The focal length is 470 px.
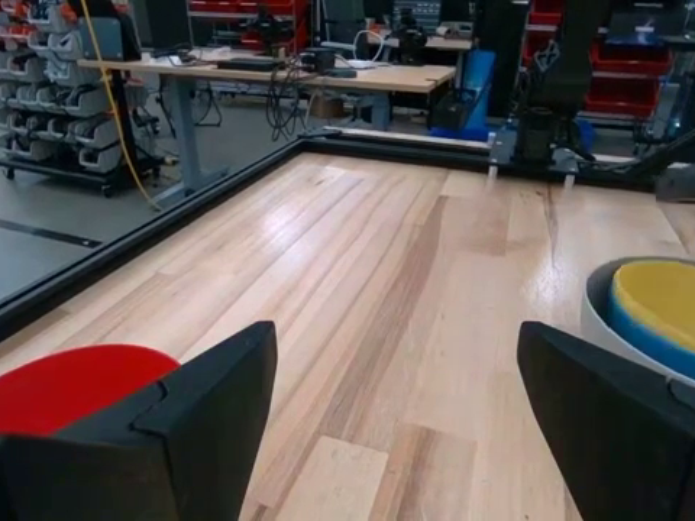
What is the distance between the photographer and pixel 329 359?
32.8 centimetres

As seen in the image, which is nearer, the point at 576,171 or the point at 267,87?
the point at 576,171

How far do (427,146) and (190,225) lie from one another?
0.42 m

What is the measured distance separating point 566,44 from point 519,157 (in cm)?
16.4

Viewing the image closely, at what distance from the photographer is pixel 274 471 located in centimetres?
24.8

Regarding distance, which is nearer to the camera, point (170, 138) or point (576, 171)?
point (576, 171)

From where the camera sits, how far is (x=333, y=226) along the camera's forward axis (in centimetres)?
52.2

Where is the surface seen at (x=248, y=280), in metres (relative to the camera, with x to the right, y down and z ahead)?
(-0.088, 0.017, 0.419)

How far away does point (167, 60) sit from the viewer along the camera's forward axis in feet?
8.01

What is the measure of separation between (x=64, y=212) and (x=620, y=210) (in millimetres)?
2846

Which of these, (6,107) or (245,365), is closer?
(245,365)

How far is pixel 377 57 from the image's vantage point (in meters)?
2.62

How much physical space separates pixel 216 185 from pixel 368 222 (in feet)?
0.66

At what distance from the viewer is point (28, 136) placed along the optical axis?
9.487ft

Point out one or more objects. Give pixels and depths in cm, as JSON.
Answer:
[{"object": "light blue bowl", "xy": [674, 359], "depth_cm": 25.5}]

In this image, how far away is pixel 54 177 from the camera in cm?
312.5

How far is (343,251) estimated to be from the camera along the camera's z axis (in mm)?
470

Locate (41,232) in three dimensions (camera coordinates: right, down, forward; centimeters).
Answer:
(-157.6, -14.6, 243.5)
